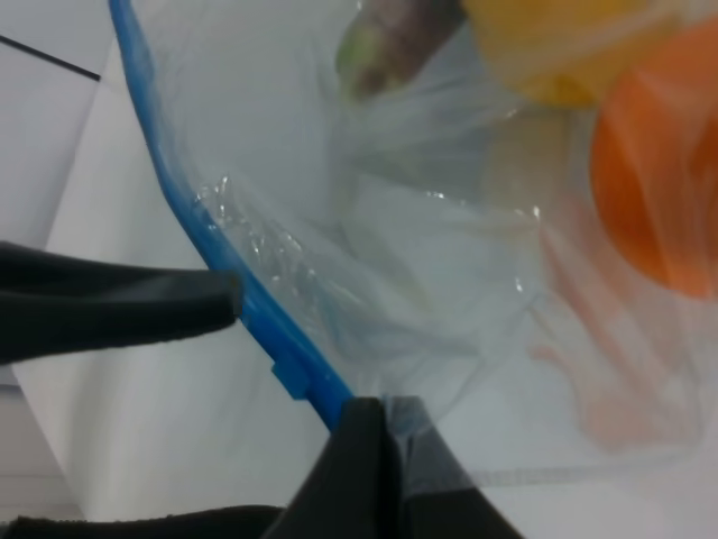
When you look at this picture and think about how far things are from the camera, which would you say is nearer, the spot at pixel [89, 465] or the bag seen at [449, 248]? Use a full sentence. Weighing the spot at pixel [89, 465] against the bag seen at [449, 248] for camera distance, the nearer is the bag seen at [449, 248].
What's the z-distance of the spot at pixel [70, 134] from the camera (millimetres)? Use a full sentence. The spot at pixel [70, 134] appears at a camera distance of 752 mm.
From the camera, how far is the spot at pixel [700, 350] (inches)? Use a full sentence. The distance between the lens and the spot at pixel [700, 350] is 8.5 in.
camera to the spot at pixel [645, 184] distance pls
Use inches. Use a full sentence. In camera coordinates, the spot at pixel [645, 184] has a depth of 8.7 in.
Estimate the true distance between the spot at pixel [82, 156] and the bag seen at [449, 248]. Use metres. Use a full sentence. The segment joining the spot at pixel [82, 156] and the bag seen at [449, 248] has a length of 0.504 m.
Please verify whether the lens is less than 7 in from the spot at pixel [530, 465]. nope
